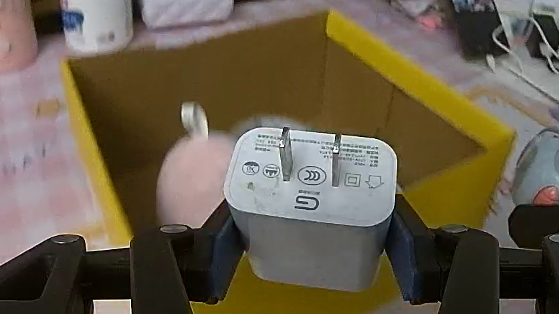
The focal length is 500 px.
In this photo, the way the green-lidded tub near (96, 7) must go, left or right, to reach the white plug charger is right.
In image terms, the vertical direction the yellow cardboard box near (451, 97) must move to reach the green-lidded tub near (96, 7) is up.
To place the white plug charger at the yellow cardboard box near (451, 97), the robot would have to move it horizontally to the right in the image.
